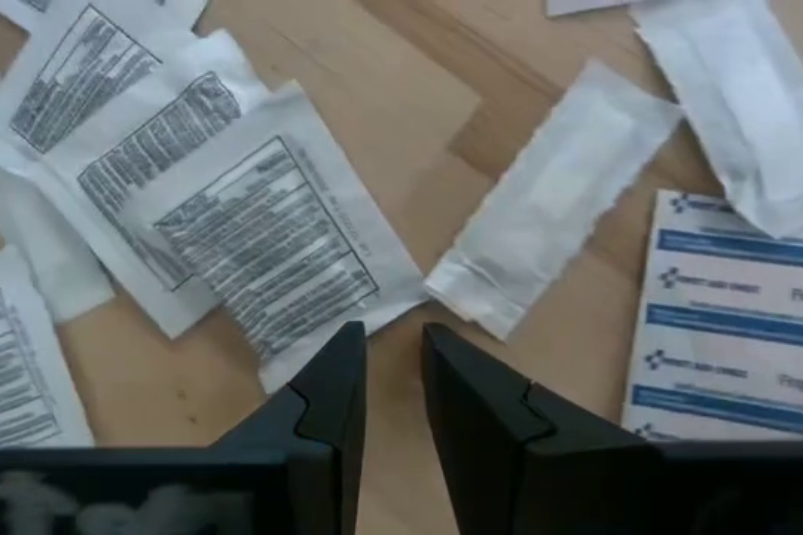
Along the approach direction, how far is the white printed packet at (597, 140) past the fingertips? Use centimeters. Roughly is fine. 1 cm
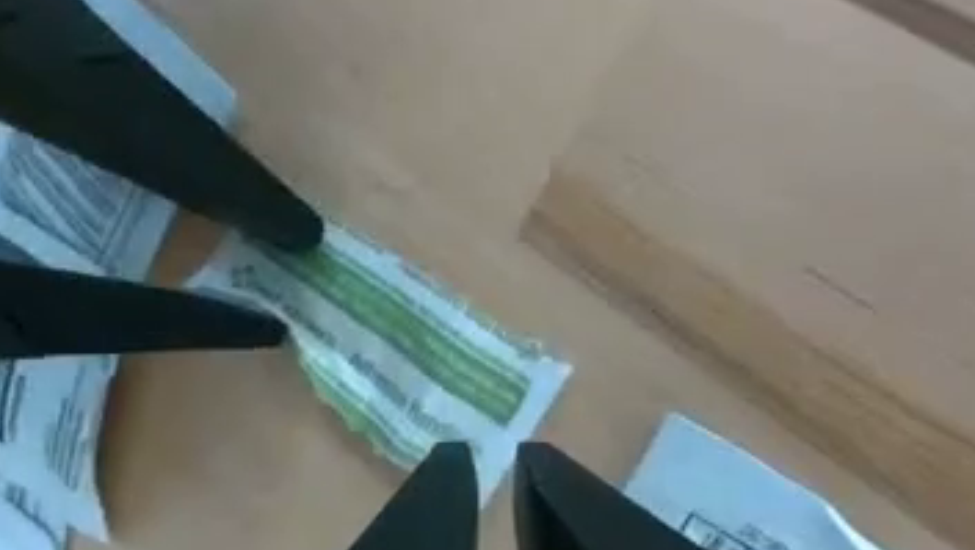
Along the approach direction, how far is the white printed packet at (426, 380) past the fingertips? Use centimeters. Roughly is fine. 2 cm
